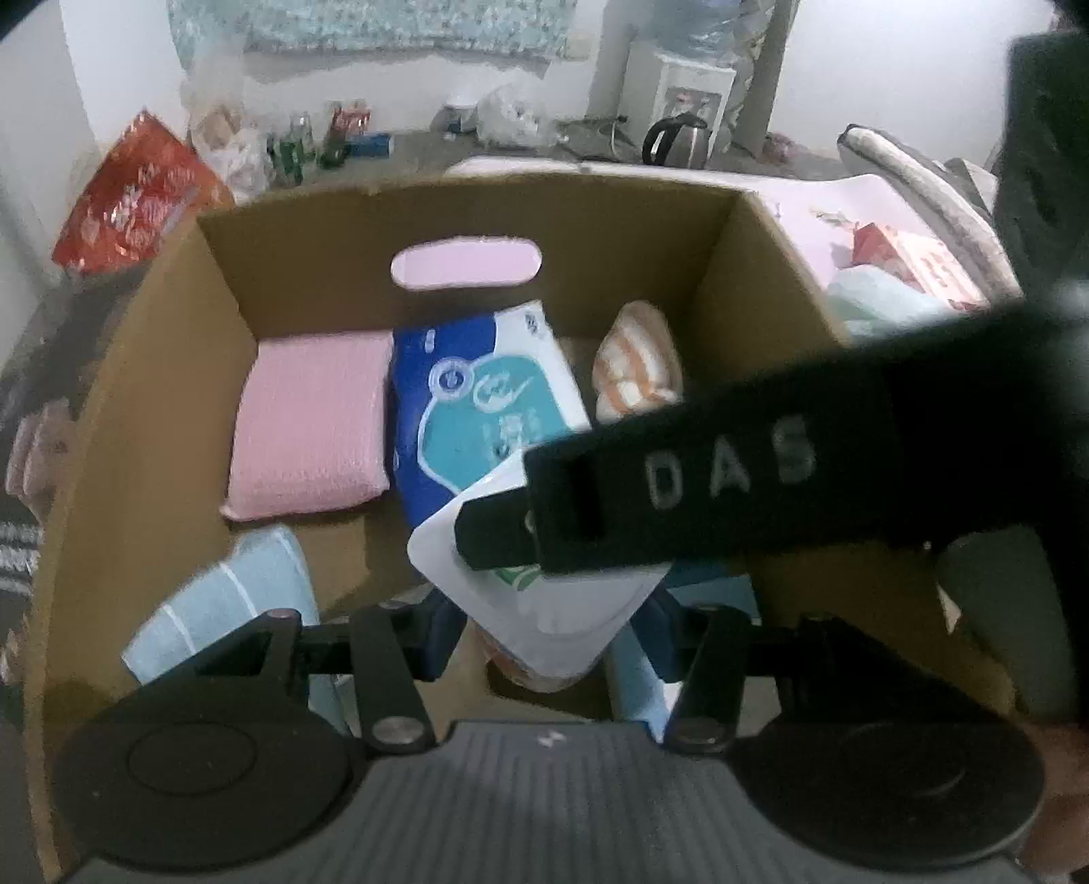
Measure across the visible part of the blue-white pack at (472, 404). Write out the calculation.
Physical size ≈ 8.8 cm
Edge pixels: (395, 432), (570, 370)
Size in the image = √((570 - 395)² + (432 - 370)²) = 186 px
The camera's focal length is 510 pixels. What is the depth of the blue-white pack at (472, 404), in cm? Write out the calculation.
Distance = focal length × physical size / size in the image = 510 × 8.8 / 186 = 24.1 cm
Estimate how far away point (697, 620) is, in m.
0.104
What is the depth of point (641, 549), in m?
0.076
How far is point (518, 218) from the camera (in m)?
0.238
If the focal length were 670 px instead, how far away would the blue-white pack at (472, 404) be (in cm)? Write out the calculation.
Distance = focal length × physical size / size in the image = 670 × 8.8 / 186 = 31.7 cm
